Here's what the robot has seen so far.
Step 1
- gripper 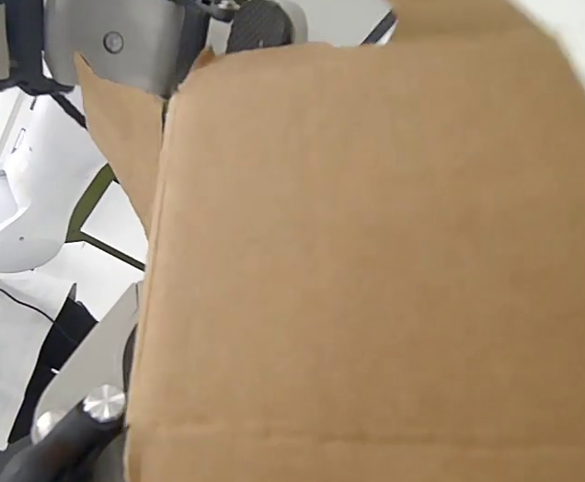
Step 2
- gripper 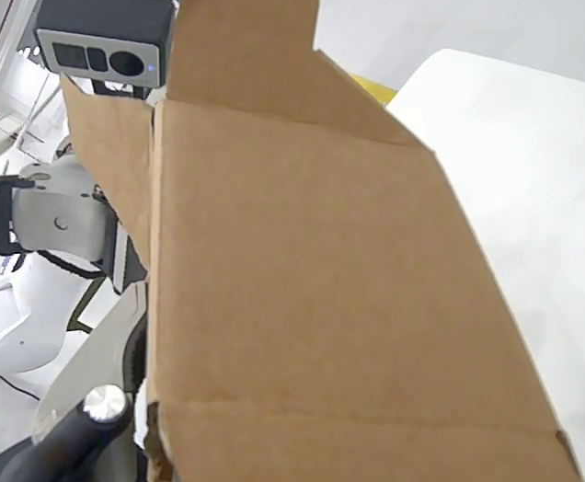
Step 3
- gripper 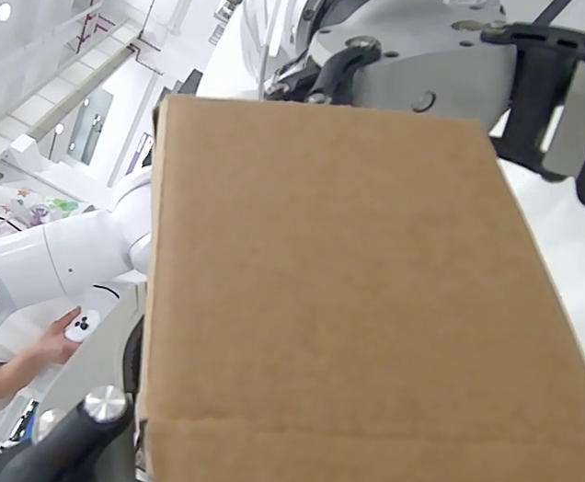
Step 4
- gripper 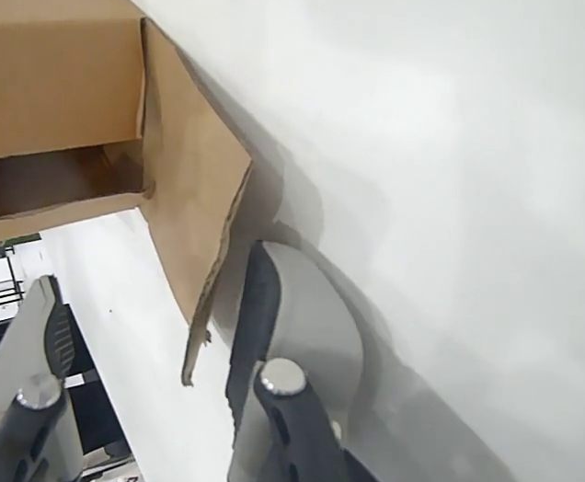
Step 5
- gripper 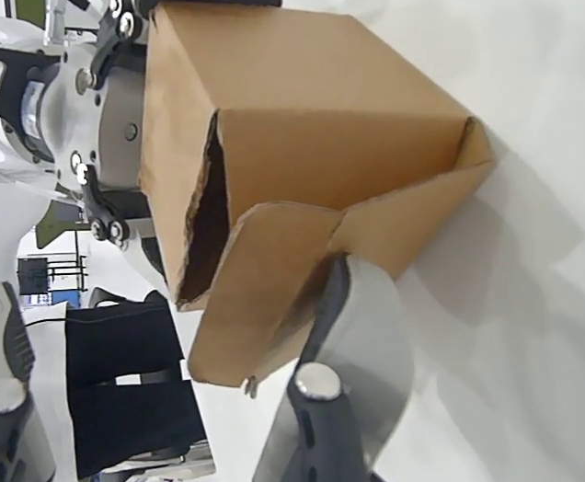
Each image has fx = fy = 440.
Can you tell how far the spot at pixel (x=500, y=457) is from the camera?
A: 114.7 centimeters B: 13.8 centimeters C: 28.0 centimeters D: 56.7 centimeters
B: 13.8 centimeters
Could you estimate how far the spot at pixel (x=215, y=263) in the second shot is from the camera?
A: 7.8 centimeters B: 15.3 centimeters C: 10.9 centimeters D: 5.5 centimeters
A: 7.8 centimeters
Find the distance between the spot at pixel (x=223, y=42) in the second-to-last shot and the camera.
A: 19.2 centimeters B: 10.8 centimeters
B: 10.8 centimeters
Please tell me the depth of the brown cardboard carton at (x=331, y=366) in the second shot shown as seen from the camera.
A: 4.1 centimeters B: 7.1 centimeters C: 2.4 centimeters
B: 7.1 centimeters
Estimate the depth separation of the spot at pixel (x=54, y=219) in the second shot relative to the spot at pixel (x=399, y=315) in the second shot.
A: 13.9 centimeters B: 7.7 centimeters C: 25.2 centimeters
A: 13.9 centimeters
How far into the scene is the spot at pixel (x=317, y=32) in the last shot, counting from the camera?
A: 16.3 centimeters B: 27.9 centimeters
A: 16.3 centimeters
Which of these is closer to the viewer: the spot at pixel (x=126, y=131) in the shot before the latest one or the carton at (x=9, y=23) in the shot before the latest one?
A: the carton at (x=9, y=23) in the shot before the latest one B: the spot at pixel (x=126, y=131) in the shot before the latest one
A: the carton at (x=9, y=23) in the shot before the latest one
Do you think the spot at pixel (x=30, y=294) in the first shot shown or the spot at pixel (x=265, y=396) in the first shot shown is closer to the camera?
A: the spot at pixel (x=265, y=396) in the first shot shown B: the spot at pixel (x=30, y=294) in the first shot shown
A: the spot at pixel (x=265, y=396) in the first shot shown
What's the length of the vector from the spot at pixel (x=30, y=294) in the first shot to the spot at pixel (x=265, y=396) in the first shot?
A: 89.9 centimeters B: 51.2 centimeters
A: 89.9 centimeters
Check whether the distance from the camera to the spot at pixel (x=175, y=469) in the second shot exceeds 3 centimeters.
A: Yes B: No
A: Yes
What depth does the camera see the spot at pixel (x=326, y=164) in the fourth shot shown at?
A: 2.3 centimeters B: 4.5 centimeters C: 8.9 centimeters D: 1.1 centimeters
C: 8.9 centimeters
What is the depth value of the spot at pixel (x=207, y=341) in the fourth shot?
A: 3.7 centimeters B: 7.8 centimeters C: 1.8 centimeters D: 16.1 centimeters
D: 16.1 centimeters
